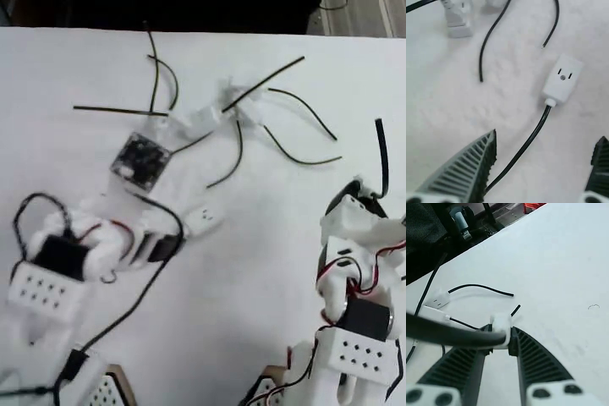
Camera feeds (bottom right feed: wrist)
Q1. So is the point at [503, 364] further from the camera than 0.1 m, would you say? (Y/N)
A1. Y.

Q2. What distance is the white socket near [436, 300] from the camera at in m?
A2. 0.341 m.

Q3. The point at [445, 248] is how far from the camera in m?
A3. It's roughly 0.637 m from the lens.

